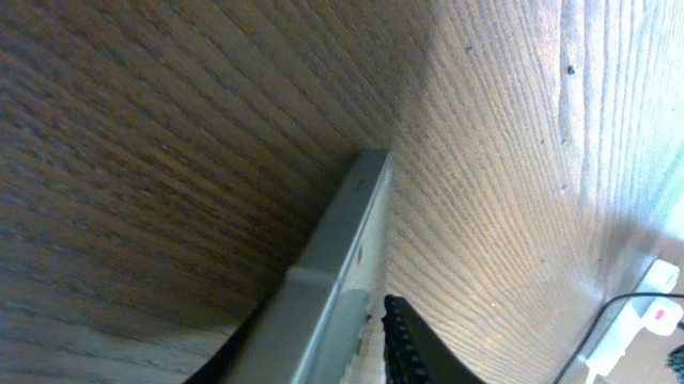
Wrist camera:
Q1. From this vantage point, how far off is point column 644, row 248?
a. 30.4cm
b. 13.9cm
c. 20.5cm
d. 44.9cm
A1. d

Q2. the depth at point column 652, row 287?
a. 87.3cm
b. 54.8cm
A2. b

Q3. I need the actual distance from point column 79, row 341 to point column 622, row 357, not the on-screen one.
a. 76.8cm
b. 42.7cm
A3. a

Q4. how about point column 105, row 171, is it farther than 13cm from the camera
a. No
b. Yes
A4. a

